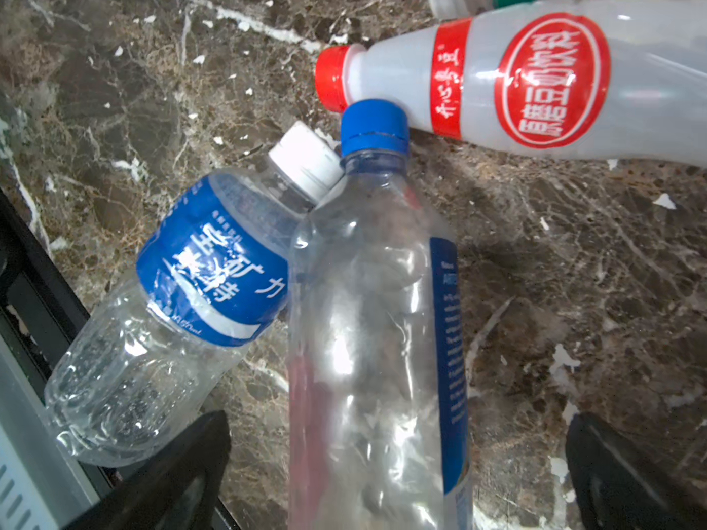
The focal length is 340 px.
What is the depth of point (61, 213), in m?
0.234
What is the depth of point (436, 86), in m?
0.137
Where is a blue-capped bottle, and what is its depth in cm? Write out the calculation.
Position in the image: (370, 316)
Endpoints: (290, 315), (460, 315)
Apparent size = 460 − 290 = 170 px
Actual size ≈ 6.0 cm
Depth = focal length × actual size ÷ apparent size = 340 × 6.0 ÷ 170 = 12.0 cm
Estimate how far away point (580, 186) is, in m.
0.160
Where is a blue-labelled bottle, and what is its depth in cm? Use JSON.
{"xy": [197, 291], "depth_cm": 13.2}
